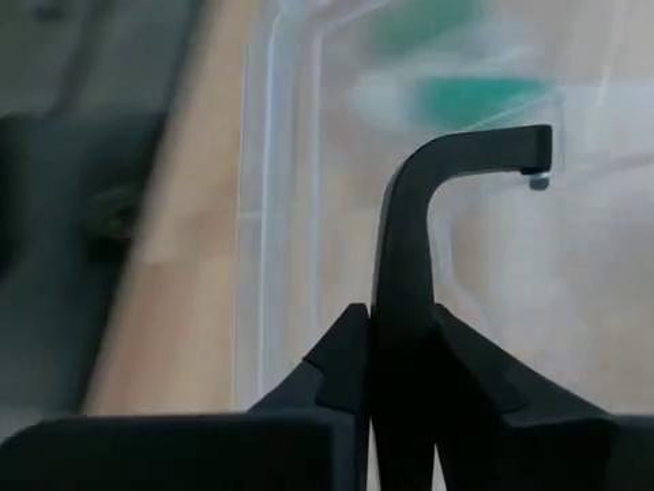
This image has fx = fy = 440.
From the camera, how far is the spot at pixel <431, 72>? A rough figure will do.
43 centimeters.
Give the depth of the spot at pixel <333, 367> relative to the camera. A rough figure will do.
7 centimeters.
Identify the one closer to the camera: the spot at pixel <611, 149> or the spot at pixel <286, 404>.
The spot at pixel <286, 404>.
Which is nearest the camera out of the spot at pixel <416, 40> and the spot at pixel <598, 183>?
The spot at pixel <598, 183>.
How much is the distance from the spot at pixel <333, 367> to the spot at pixel <416, 40>? A rough figure will do.
45 centimeters.
Guess how far the spot at pixel <157, 217> is from the lens. A rough figure will do.
50 centimeters.
what is distance between the spot at pixel <598, 183> and the spot at pixel <286, 404>
A rough figure will do.
37 centimeters.
